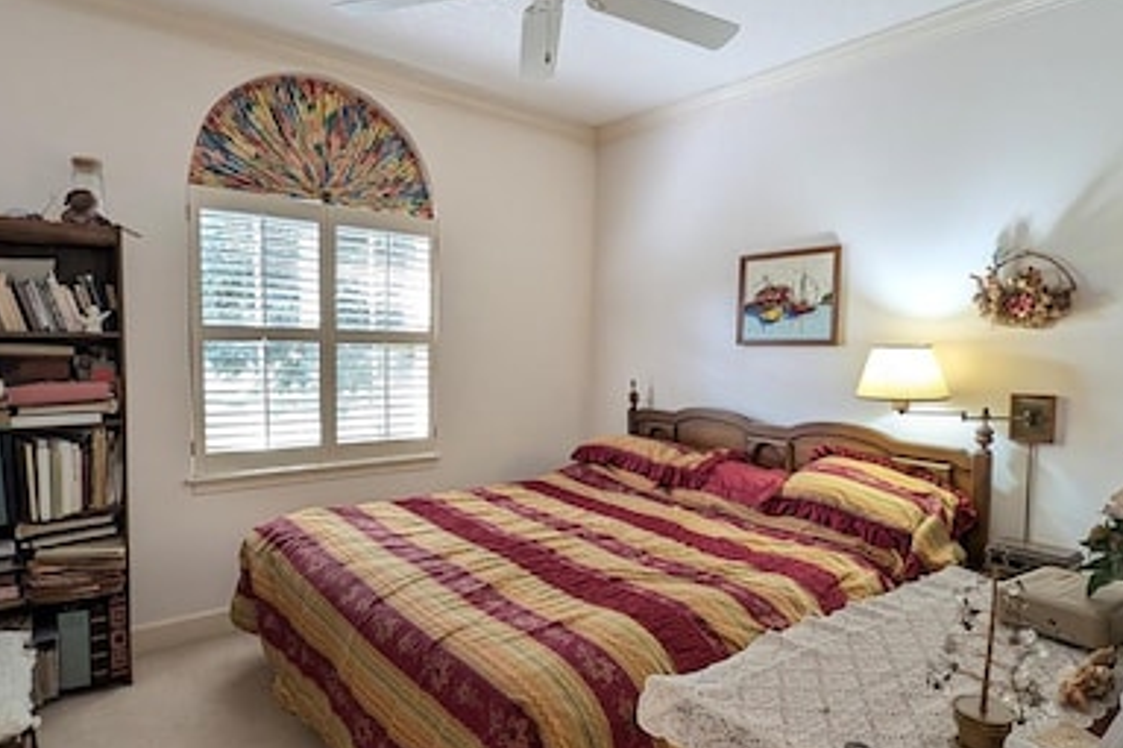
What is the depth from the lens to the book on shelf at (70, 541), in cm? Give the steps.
Edges: (19, 544), (119, 535)
Real size across the view ≈ 38.7 cm
Size in the image = √((119 − 19)² + (544 − 535)²) = 100 px
Focal length ≈ 740 px
Depth = focal length × real size / size in the image = 740 × 38.7 / 100 = 286.4 cm
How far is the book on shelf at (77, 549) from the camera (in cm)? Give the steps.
Edges: (30, 550), (127, 547)
Real size across the view ≈ 37.4 cm
Size in the image = √((127 − 30)² + (550 − 547)²) = 97 px
Depth = focal length × real size / size in the image = 740 × 37.4 / 97 = 285.3 cm
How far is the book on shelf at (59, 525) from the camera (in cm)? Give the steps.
Edges: (14, 531), (115, 519)
Real size across the view ≈ 39.2 cm
Size in the image = √((115 − 14)² + (531 − 519)²) = 102 px
Depth = focal length × real size / size in the image = 740 × 39.2 / 102 = 284.4 cm
